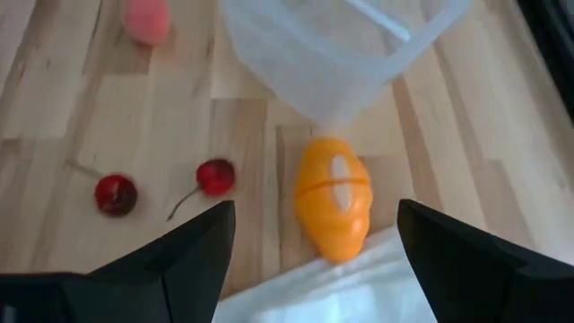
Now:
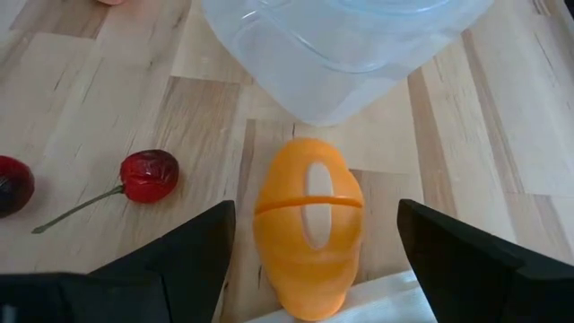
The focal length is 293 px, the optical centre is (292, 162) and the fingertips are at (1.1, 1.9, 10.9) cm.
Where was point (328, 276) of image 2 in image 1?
[351, 232]
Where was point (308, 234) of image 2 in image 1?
[337, 205]
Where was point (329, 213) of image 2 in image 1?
[349, 190]
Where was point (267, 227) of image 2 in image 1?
[309, 203]
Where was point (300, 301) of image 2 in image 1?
[333, 249]
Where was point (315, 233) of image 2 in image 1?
[341, 204]
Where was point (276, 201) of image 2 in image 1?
[312, 184]
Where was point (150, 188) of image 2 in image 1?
[220, 186]
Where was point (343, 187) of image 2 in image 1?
[356, 170]
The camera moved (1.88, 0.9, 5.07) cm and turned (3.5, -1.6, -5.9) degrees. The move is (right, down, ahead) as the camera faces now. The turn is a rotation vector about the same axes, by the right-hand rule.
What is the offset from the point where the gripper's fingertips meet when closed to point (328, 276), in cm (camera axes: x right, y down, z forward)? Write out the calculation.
Match in image 1: (351, 232)
Lens distortion: small
Without the rotation = (351, 232) rotated by (-3.5, 1.6, 5.9) degrees = (352, 258)
Shift in x = 352 - 328 = 24 px
Pixels from centre = 352 - 292 = 60 px
Depth = (focal length · move right - pixels from centre · move ahead) / shift = (293 · 1.88 - 60 · 5.07) / 24 = (550.84 - 304.2) / 24 = 246.64 / 24 = 10.3 cm
Right of the camera = (x - centre x) · depth / focal length = (328 - 292) · 10.3 / 293 = 1.3 cm
Down from the camera = (y - centre y) · depth / focal length = (276 - 162) · 10.3 / 293 = 4.0 cm
Offset = (right, down, depth) - fingertips = (1.3, 4.0, 10.3) - (1.1, 1.9, 10.9) = (0.2, 2.1, -0.6) cm
If I closed now, would that point be between the fingertips? no
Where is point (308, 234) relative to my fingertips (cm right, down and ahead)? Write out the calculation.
Match in image 1: (337, 205)
Lens distortion: small
Without the rotation = (337, 205) rotated by (-3.5, 1.6, 5.9) degrees = (340, 229)
Shift in x = 340 - 308 = 32 px
Pixels from centre = 340 - 292 = 48 px
Depth = (focal length · move right - pixels from centre · move ahead) / shift = (293 · 1.88 - 48 · 5.07) / 32 = (550.84 - 243.36) / 32 = 307.48 / 32 = 9.6 cm
Right of the camera = (x - centre x) · depth / focal length = (308 - 292) · 9.6 / 293 = 0.5 cm
Down from the camera = (y - centre y) · depth / focal length = (234 - 162) · 9.6 / 293 = 2.4 cm
Offset = (right, down, depth) - fingertips = (0.5, 2.4, 9.6) - (1.1, 1.9, 10.9) = (-0.6, 0.5, -1.3) cm
If I closed now, would that point be between the fingertips? yes
